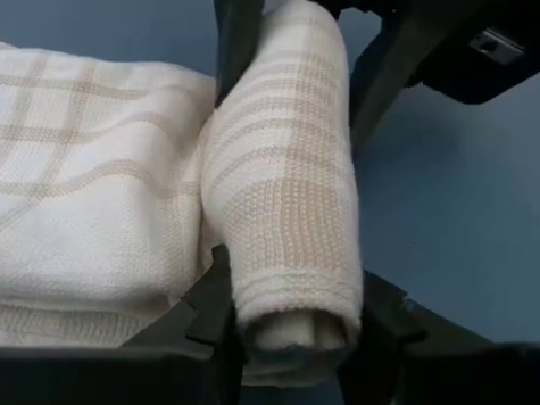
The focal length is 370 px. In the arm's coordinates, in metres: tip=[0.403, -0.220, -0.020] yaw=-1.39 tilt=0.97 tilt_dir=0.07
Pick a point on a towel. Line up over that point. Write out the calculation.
Towel: pixel (71, 176)
Going straight down, the gripper lands at: (278, 272)
Offset right in the picture ≈ -0.070 m
Offset up in the picture ≈ 0.034 m
Picture right, in the arm's axes = (cos(yaw), sin(yaw)) = (cos(-1.39), sin(-1.39)) = (0.180, -0.984)
Picture up, in the arm's axes = (-sin(yaw), cos(yaw)) = (0.984, 0.180)
Move = offset right × picture right + offset up × picture up = -0.070 × (0.180, -0.984) + 0.034 × (0.984, 0.180) = (0.021, 0.075) m
New position = tip + move = (0.403, -0.220) + (0.021, 0.075) = (0.424, -0.145) m
Distance to move = √(0.021² + 0.075²) = 0.078 m
Already lined up (within 0.02 m)? 0.078 ≥ 0.02, so no
